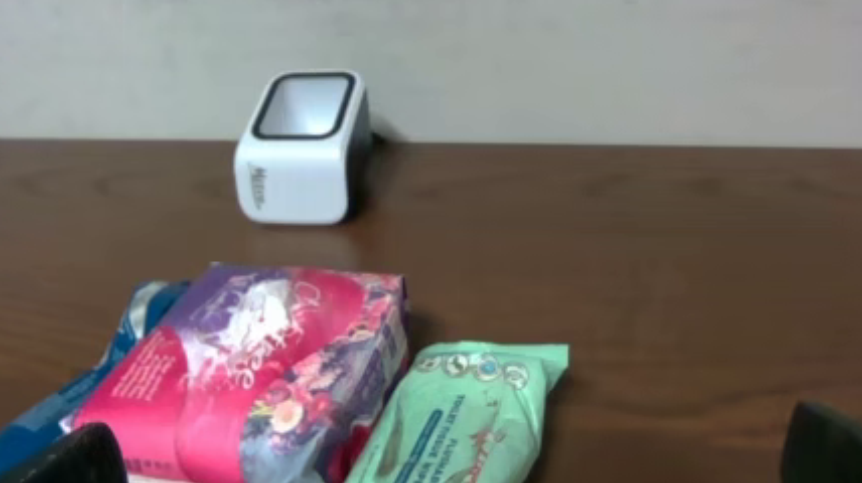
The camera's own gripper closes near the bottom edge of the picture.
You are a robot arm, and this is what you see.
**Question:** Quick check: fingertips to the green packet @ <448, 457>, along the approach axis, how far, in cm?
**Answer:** Approximately 13.3 centimetres.

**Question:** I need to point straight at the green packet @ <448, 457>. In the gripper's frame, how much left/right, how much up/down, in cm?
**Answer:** 0.3 centimetres to the right / 12.2 centimetres down.

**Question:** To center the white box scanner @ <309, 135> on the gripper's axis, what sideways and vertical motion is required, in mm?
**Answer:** 99 millimetres to the left / 62 millimetres down.

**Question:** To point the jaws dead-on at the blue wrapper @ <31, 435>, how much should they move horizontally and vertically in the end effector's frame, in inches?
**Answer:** 7.3 inches to the left / 5.2 inches down.

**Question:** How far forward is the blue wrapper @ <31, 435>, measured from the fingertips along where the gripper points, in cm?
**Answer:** Approximately 15.5 centimetres.

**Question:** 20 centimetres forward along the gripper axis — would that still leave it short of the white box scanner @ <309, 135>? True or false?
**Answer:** True.

